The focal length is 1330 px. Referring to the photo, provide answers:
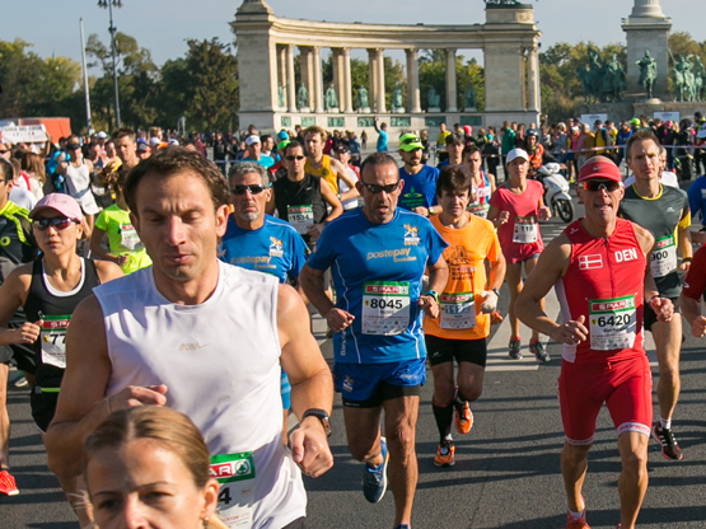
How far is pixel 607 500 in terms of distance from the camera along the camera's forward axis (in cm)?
753

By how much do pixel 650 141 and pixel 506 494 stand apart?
2.25m

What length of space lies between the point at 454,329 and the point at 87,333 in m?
4.45

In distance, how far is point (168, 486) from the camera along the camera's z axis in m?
2.28

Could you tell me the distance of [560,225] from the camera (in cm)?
2489

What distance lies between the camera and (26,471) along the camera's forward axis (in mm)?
9314

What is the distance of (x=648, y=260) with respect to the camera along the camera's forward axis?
671 cm

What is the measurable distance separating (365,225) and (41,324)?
174 cm

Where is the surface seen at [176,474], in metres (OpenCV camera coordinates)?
(-0.28, 0.35, 2.31)

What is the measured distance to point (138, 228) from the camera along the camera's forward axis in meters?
3.66

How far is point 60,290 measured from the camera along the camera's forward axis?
7569mm

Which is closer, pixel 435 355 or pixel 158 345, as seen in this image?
pixel 158 345

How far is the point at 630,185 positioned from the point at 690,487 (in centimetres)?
188

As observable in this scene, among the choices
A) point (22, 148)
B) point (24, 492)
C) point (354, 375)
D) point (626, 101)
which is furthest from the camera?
point (626, 101)

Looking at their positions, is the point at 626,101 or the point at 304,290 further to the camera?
the point at 626,101

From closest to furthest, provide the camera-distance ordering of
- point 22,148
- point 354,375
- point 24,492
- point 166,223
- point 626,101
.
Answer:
point 166,223
point 354,375
point 24,492
point 22,148
point 626,101

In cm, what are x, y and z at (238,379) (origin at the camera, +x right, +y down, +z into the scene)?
(-30, 31, 375)

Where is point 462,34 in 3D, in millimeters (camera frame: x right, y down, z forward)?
(6488, -13361, 78945)

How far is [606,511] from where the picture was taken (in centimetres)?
728

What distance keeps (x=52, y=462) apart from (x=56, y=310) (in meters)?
3.62

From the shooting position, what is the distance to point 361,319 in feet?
22.7

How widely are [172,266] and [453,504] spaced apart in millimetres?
4385
